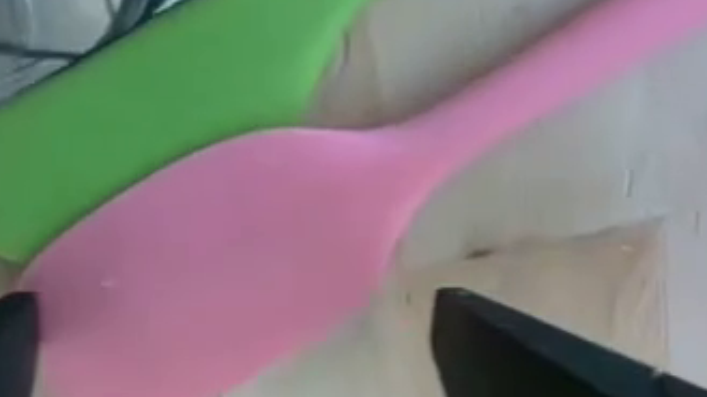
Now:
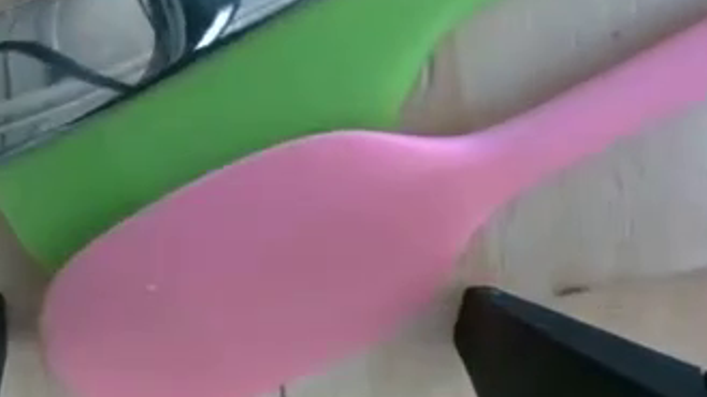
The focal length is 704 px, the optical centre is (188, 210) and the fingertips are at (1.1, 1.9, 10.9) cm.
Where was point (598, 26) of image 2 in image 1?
[503, 1]
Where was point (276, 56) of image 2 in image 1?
[198, 34]
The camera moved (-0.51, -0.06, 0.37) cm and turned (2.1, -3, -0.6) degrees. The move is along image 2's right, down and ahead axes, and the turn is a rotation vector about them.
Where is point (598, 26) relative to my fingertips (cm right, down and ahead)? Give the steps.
Match in image 1: (503, 1)
Lens distortion: small
Without the rotation = (503, 1) rotated by (-2.1, 3, 0.6) degrees = (547, 27)
Shift in x = 547 - 598 = -51 px
Pixels from centre = 547 - 188 = 359 px
Depth = (focal length * move right - pixels from centre * move ahead) / shift = (704 * (-0.51) - 359 * 0.37) / (-51) = (-359.04 - 132.83) / (-51) = -491.87 / (-51) = 9.6 cm
Right of the camera = (x - centre x) * depth / focal length = (598 - 188) * 9.6 / 704 = 5.6 cm
Down from the camera = (y - centre y) * depth / focal length = (26 - 210) * 9.6 / 704 = -2.5 cm
From the fingertips = (right, down, depth) - fingertips = (5.6, -2.5, 9.6) - (1.1, 1.9, 10.9) = (4.5, -4.4, -1.3) cm
Is that point where the fingertips would close? no
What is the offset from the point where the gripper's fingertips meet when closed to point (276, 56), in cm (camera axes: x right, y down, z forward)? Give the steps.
Match in image 1: (198, 34)
Lens distortion: small
Without the rotation = (198, 34) rotated by (-2.1, 3, 0.6) degrees = (236, 61)
Shift in x = 236 - 276 = -40 px
Pixels from centre = 236 - 188 = 48 px
Depth = (focal length * move right - pixels from centre * move ahead) / shift = (704 * (-0.51) - 48 * 0.37) / (-40) = (-359.04 - 17.76) / (-40) = -376.8 / (-40) = 9.4 cm
Right of the camera = (x - centre x) * depth / focal length = (276 - 188) * 9.4 / 704 = 1.2 cm
Down from the camera = (y - centre y) * depth / focal length = (56 - 210) * 9.4 / 704 = -2.1 cm
From the fingertips = (right, down, depth) - fingertips = (1.2, -2.1, 9.4) - (1.1, 1.9, 10.9) = (0.1, -4.0, -1.5) cm
Is that point where the fingertips would close? no
